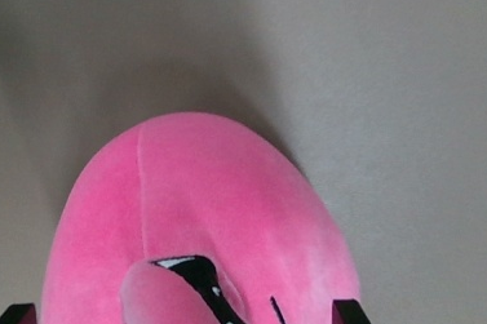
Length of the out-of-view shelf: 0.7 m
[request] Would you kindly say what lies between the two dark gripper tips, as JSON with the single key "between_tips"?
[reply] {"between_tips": "pink plush toy"}
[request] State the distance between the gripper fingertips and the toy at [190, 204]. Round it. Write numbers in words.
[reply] five centimetres
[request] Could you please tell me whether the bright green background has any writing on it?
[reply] The background is actually grey rather than bright green, and no writing can be seen on it.
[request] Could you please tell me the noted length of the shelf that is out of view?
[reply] It is 0.7 m.
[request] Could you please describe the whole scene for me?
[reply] A rounded, soft pink plush toy with black and white markings fills much of the lower part of the view. Behind it is a plain grey surface with a soft shadow, and dark gripper tips show near the bottom edge.
